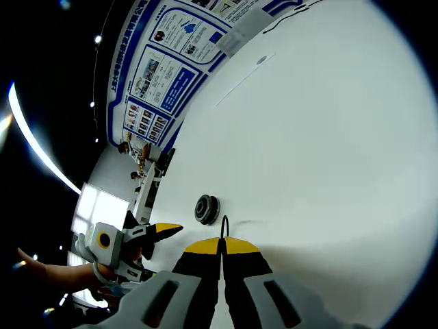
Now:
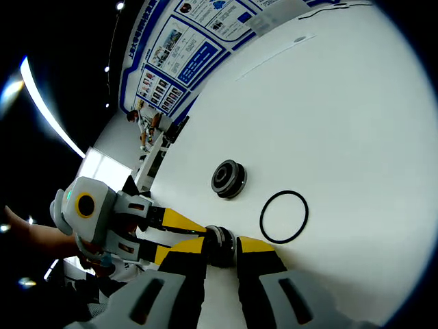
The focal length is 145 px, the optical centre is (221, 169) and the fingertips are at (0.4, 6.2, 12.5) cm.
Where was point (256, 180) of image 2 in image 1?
[228, 206]
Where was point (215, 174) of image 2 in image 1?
[196, 207]
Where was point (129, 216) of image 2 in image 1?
[134, 240]
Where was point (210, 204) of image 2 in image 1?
[196, 230]
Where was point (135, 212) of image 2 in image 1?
[138, 235]
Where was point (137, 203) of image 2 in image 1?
[138, 229]
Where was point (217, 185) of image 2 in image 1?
[198, 215]
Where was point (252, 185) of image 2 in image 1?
[225, 211]
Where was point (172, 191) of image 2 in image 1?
[166, 217]
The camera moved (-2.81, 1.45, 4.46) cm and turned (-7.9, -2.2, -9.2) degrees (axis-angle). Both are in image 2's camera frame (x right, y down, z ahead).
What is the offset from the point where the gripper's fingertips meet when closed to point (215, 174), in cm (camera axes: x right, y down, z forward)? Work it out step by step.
In image 1: (196, 207)
Lens distortion: too large to triangulate
Estimated depth ≈ 17.2 cm
Right of the camera = (x - centre x) * depth / focal length = (215 - 221) * 17.2 / 145 = -0.7 cm
Down from the camera = (y - centre y) * depth / focal length = (174 - 169) * 17.2 / 145 = 0.6 cm
From the fingertips = (right, down, depth) - fingertips = (-0.7, 0.6, 17.2) - (0.4, 6.2, 12.5) = (-1.1, -5.6, 4.7) cm
Between the fingers? no
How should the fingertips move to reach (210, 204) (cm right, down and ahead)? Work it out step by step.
In image 1: (196, 230)
Lens distortion: too large to triangulate
Estimated depth ≈ 18.6 cm
Right of the camera = (x - centre x) * depth / focal length = (210 - 221) * 18.6 / 145 = -1.4 cm
Down from the camera = (y - centre y) * depth / focal length = (204 - 169) * 18.6 / 145 = 4.5 cm
From the fingertips = (right, down, depth) - fingertips = (-1.4, 4.5, 18.6) - (0.4, 6.2, 12.5) = (-1.8, -1.7, 6.1) cm
Between the fingers? no
